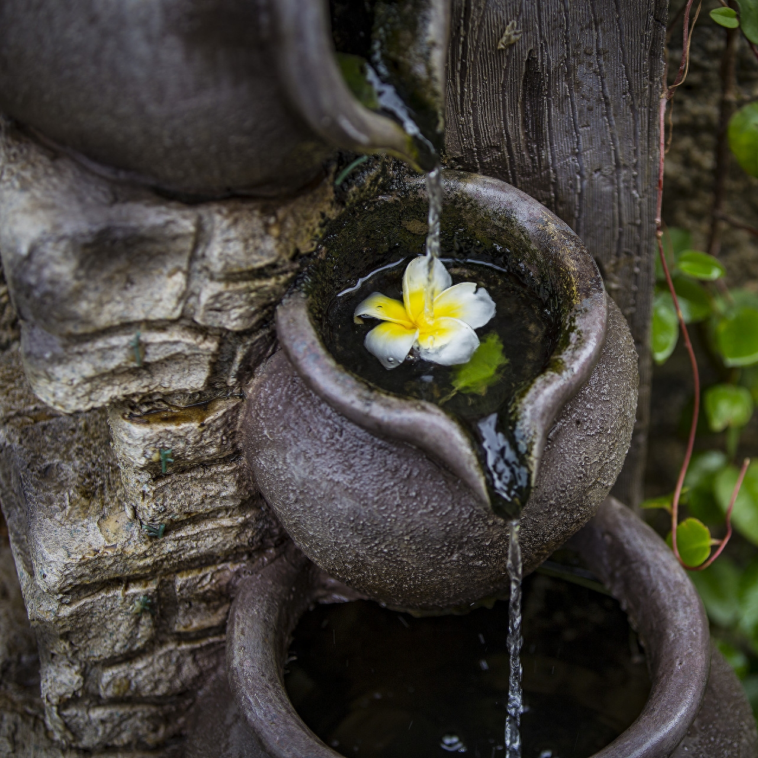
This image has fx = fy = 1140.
Edge to edge, the upper stone pot near (420,451) spans 0.218 m.
The estimated depth of the upper stone pot near (420,451) from the camera is 0.563 m.
The range from the camera to the plumeria flower is 0.603 m.
The plumeria flower measures 0.068 m across.
